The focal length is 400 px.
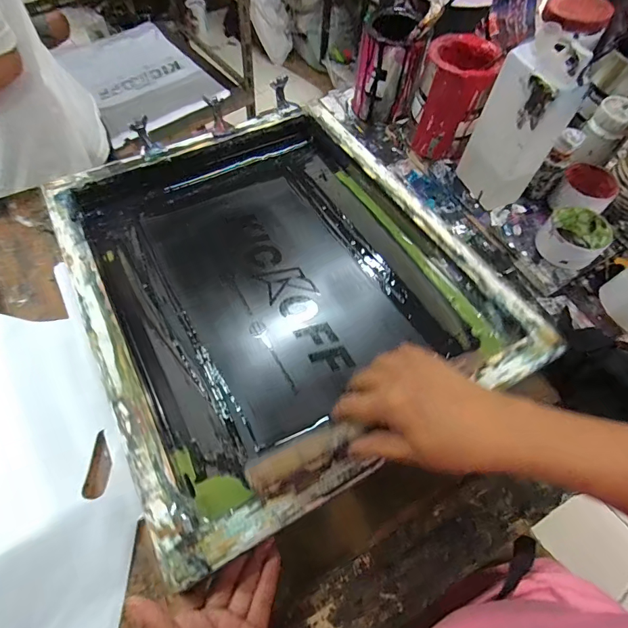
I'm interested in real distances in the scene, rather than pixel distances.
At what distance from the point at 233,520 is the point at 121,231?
0.445 m

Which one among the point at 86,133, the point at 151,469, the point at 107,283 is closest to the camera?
the point at 151,469

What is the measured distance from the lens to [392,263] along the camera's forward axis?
553 mm

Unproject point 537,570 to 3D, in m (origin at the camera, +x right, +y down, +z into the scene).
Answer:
(0.259, 0.298, 0.464)

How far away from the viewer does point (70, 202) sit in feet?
1.850

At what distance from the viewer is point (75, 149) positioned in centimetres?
75.1

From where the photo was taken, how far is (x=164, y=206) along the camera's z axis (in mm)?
618

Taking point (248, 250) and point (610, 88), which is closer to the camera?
point (248, 250)

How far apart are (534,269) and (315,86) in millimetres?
2086

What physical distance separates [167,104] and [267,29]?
4.244 feet

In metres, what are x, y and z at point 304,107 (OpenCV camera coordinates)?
(-0.016, -0.358, 0.692)

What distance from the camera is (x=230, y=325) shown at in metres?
0.496

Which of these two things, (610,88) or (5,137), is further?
(5,137)

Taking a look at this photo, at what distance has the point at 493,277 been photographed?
491mm

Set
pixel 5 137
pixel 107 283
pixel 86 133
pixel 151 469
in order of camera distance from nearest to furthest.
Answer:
1. pixel 151 469
2. pixel 107 283
3. pixel 5 137
4. pixel 86 133

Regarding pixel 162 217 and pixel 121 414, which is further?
pixel 162 217

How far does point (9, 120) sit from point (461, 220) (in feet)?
2.549

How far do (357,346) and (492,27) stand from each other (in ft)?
1.807

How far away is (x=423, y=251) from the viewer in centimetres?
55.8

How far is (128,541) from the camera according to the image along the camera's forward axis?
1.322 feet

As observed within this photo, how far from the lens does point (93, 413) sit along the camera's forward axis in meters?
0.461

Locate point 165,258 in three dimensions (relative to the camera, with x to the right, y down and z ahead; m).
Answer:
(-0.208, -0.078, 0.558)

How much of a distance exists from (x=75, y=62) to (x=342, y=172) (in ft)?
4.606
